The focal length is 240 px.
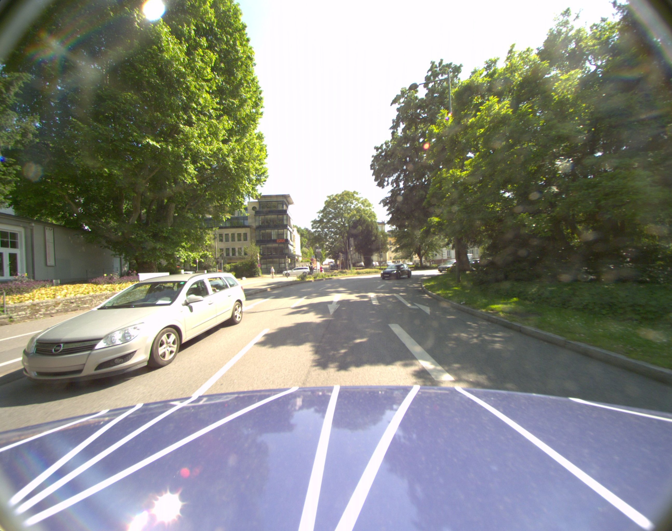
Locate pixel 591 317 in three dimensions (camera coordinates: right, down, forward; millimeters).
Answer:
(5789, 1120, 5375)

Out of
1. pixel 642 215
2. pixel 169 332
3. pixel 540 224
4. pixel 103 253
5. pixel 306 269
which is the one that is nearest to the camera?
pixel 169 332

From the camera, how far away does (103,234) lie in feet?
70.9

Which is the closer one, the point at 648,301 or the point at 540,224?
the point at 648,301

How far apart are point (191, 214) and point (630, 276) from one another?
116 ft

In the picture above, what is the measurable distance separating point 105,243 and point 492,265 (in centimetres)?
3453

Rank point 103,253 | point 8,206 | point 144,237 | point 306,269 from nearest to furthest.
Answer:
point 8,206 < point 144,237 < point 103,253 < point 306,269

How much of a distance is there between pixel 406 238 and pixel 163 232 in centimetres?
3714

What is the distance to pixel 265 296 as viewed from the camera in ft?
43.9

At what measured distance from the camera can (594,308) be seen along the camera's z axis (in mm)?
5408

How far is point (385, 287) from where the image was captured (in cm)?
1600

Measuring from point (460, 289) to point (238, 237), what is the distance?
170 feet

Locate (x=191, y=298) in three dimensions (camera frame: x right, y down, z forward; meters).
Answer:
(-3.33, 0.69, 5.39)

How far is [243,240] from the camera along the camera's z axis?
54.0 meters

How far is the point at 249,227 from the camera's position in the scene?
178 feet

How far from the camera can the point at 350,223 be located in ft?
177

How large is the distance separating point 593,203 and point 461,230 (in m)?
4.31

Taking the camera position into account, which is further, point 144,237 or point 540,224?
point 144,237

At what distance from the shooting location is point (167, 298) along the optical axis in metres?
5.48

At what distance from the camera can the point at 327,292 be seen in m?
14.0

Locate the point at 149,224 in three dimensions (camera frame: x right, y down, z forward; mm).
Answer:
(-21597, -4980, 27110)

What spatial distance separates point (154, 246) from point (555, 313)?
90.7 ft

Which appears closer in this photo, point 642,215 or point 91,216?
point 642,215
